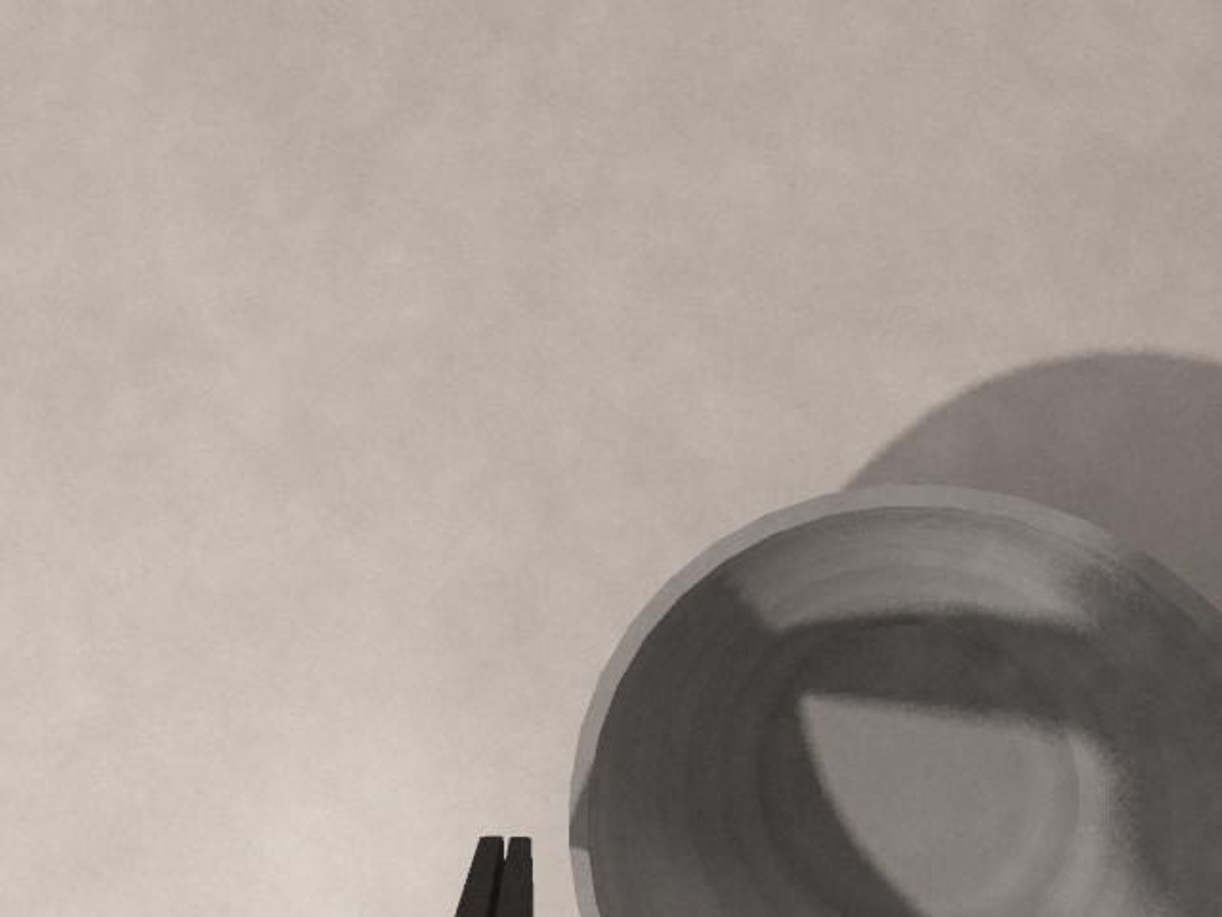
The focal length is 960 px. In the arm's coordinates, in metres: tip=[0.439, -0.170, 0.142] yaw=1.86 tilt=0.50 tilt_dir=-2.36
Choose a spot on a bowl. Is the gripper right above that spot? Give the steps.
Bowl: at (907, 723)
Where the gripper would land: (611, 769)
Error right in the picture ≈ 0.055 m
Error up in the picture ≈ 0.013 m
Picture right, in the arm's axes = (cos(yaw), sin(yaw)) = (cos(1.86), sin(1.86)) = (-0.285, 0.958)
Picture up, in the arm's axes = (-sin(yaw), cos(yaw)) = (-0.958, -0.285)
Move = error right · picture right + error up · picture up = 0.055 · (-0.285, 0.958) + 0.013 · (-0.958, -0.285) = (-0.028, 0.049) m
New position = tip + move = (0.439, -0.170) + (-0.028, 0.049) = (0.411, -0.121) m
Length of the move = √((-0.028)² + 0.049²) = 0.056 m
Lined up (within 0.02 m)? 0.056 ≥ 0.02, so no
